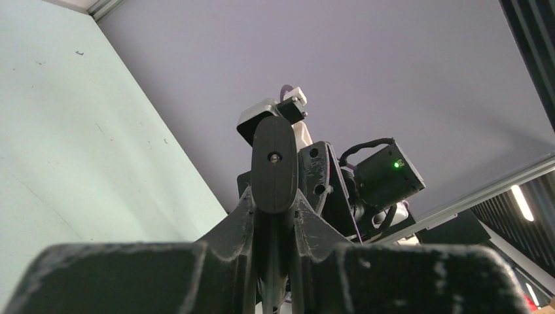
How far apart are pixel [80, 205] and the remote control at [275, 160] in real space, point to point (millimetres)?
481 millimetres
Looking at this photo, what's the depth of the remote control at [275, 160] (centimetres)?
8.9 centimetres
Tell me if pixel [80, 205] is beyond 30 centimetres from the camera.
yes
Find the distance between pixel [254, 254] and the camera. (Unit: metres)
0.089 metres
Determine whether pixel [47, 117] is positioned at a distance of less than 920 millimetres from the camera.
yes
